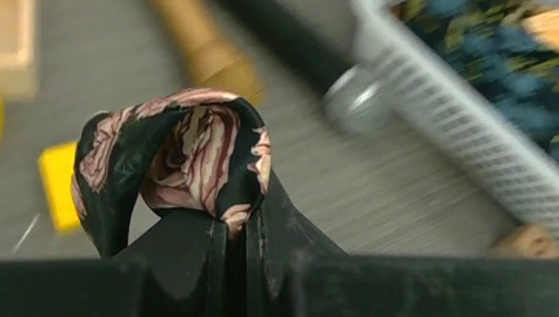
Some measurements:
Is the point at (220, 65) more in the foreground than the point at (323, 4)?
yes

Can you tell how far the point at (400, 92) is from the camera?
Maybe 444 millimeters.

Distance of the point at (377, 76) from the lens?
It's roughly 431 millimeters from the lens.

